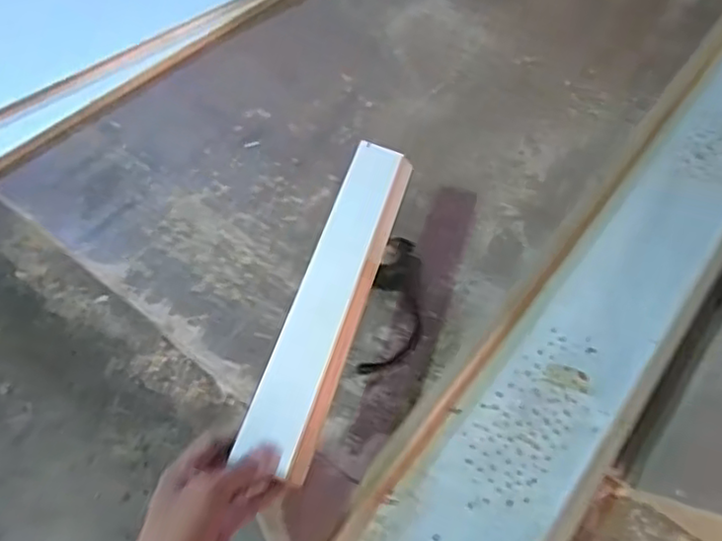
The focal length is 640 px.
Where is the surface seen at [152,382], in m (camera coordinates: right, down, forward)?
(-0.485, 0.263, 1.615)

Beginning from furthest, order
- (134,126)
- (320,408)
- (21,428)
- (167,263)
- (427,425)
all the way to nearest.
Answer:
(21,428), (134,126), (167,263), (427,425), (320,408)

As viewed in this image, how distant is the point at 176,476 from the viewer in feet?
1.724

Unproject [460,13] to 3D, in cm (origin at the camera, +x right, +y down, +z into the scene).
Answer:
(17.0, -43.4, 105.4)

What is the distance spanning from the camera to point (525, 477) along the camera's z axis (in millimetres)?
636

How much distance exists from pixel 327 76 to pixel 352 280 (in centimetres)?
46.6

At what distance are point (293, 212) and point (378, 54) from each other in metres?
0.326

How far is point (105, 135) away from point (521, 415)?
0.685 meters

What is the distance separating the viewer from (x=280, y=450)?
0.561m

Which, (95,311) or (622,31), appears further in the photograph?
(95,311)

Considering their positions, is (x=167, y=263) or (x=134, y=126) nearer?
(x=167, y=263)

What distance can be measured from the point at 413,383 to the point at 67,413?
1.142m

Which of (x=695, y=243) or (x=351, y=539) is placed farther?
(x=695, y=243)

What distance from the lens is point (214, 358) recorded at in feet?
2.477

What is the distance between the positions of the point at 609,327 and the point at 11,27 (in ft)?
4.216

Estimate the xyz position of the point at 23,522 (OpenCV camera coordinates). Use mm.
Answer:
(-699, 528, 1481)

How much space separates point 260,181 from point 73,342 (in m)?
0.992

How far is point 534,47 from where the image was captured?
39.49 inches

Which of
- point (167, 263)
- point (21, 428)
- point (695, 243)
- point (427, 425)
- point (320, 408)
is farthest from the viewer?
point (21, 428)

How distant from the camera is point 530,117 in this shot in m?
0.916

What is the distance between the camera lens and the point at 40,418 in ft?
5.201

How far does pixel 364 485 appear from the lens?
62.5cm

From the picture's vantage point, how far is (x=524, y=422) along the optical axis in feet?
2.188
